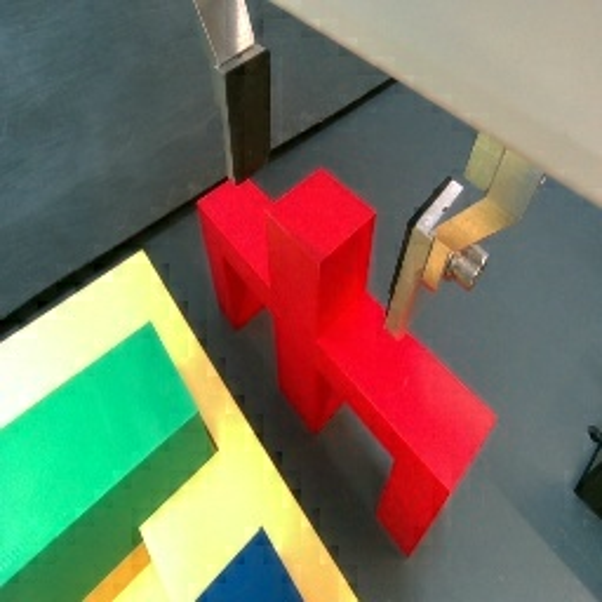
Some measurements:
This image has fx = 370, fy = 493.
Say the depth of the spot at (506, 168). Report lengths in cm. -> 9.0 cm
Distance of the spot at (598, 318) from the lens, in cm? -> 23.4 cm
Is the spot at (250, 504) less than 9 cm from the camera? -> No
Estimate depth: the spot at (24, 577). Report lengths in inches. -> 4.0 in
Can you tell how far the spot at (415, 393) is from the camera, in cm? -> 13.6 cm
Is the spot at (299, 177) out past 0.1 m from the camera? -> Yes
